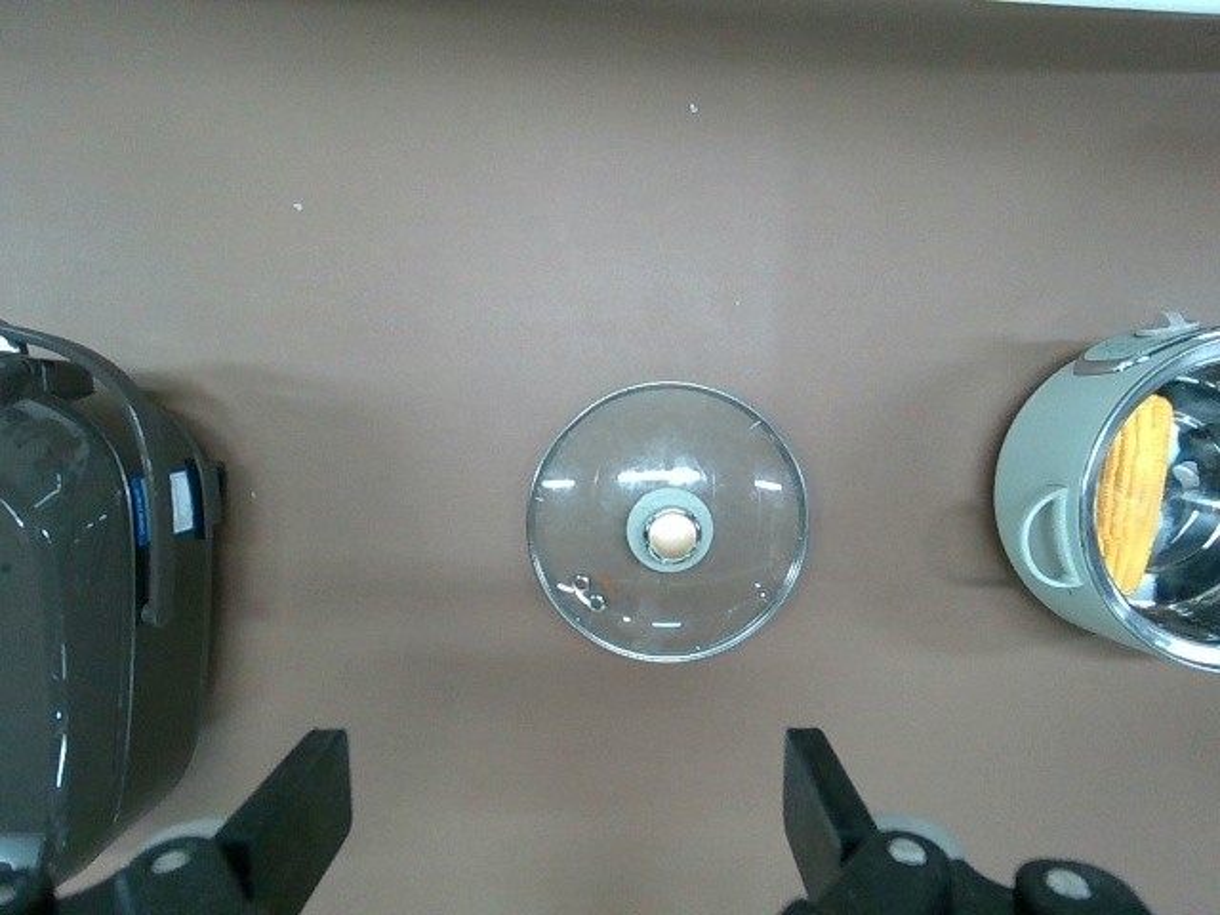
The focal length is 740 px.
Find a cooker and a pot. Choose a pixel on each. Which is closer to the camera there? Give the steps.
Cooker: pixel (84, 650), depth: about 45.4 cm
Pot: pixel (1051, 479), depth: about 53.8 cm
Comparison: 45.4 < 53.8
Closer: cooker
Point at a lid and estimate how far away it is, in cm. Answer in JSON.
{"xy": [670, 523], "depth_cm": 60.1}
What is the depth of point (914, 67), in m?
0.612
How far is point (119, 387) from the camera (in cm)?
48.3
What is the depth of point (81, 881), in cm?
64.5
